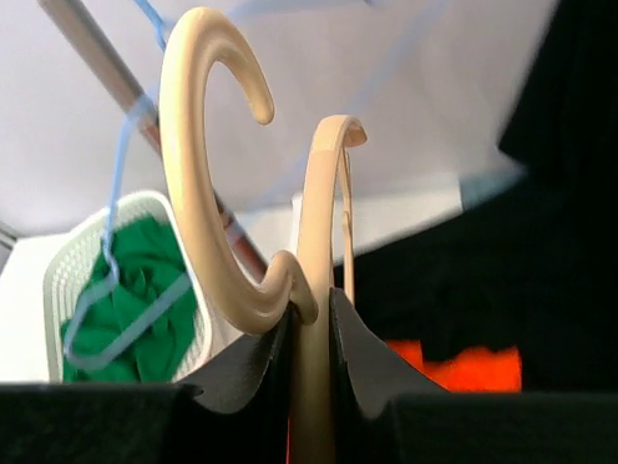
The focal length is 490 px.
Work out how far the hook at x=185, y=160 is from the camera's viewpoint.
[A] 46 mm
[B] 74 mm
B
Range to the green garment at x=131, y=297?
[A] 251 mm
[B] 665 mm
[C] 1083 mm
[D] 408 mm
B
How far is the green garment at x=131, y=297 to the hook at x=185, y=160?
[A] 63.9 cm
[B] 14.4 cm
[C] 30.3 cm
A
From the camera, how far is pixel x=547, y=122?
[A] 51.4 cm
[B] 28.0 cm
A
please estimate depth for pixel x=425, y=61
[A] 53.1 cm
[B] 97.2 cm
A
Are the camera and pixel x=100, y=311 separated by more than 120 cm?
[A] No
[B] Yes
A
